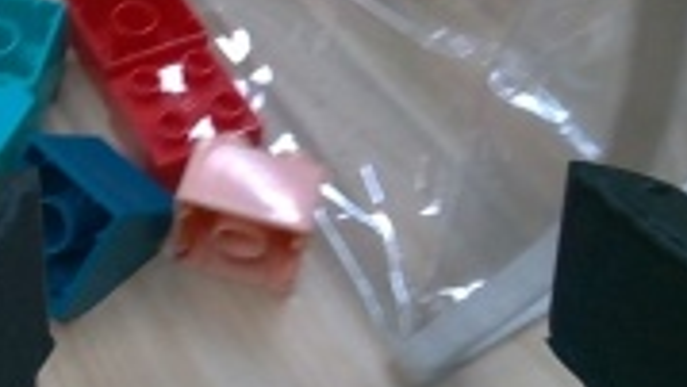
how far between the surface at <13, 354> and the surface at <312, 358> 12.9 cm
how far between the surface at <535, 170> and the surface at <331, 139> 6.0 cm
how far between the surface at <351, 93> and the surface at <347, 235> 5.1 cm
